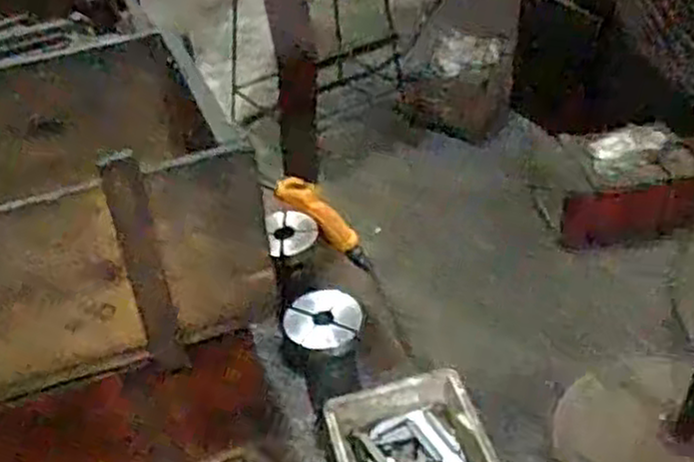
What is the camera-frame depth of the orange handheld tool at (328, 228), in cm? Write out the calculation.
Edge pixels: (276, 182), (371, 266)
Actual size parallel to the image plane: about 14.9 cm
Apparent size = sqrt((371 - 276)^2 + (266 - 182)^2) = 127 px
Focal length: about 770 px
Distance = focal length * actual size / apparent size = 770 * 14.9 / 127 = 90.3 cm
